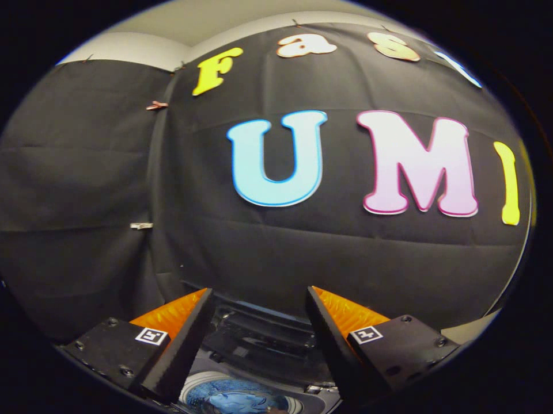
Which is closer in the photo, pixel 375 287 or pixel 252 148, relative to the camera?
pixel 375 287

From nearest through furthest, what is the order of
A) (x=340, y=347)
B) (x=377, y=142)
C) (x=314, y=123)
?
(x=340, y=347)
(x=377, y=142)
(x=314, y=123)

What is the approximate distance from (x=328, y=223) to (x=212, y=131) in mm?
560

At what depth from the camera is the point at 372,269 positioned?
42.4 cm

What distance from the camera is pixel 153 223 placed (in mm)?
760

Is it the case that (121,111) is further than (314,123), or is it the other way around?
(121,111)

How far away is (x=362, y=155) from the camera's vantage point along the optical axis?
0.436 meters

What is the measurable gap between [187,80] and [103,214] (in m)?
0.928

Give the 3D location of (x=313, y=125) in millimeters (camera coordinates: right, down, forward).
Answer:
(109, -266, 486)

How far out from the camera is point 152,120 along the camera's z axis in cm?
77.2

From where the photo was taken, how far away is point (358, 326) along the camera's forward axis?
3.03 inches

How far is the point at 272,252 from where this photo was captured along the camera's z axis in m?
0.550

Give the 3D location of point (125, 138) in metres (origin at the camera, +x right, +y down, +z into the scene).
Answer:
(-0.732, -0.403, 0.648)

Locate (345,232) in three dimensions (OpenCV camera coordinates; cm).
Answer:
(18.0, 7.2, 46.0)

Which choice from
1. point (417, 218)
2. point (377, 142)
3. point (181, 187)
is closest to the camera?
point (417, 218)

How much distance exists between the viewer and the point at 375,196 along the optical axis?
1.396 ft

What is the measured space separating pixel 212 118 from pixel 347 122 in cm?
50.8

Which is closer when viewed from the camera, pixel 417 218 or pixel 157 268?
pixel 417 218

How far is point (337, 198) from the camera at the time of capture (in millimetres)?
469

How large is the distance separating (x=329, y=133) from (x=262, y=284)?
565 mm

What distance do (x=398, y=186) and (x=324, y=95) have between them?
1.196 ft

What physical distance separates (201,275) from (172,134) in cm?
76.4

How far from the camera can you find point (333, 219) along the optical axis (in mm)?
473
